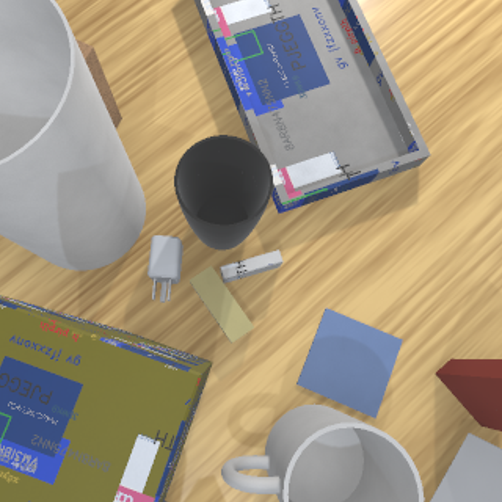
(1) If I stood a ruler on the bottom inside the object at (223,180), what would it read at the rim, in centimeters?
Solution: Approximately 9 centimeters
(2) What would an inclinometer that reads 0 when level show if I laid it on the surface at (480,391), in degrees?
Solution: Approximately 90 degrees
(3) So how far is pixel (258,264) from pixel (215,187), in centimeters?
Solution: Approximately 8 centimeters
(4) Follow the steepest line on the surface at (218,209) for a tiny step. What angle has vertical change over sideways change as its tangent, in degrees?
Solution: Approximately 0 degrees
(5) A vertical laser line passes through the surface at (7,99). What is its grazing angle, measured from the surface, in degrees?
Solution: Approximately 0 degrees
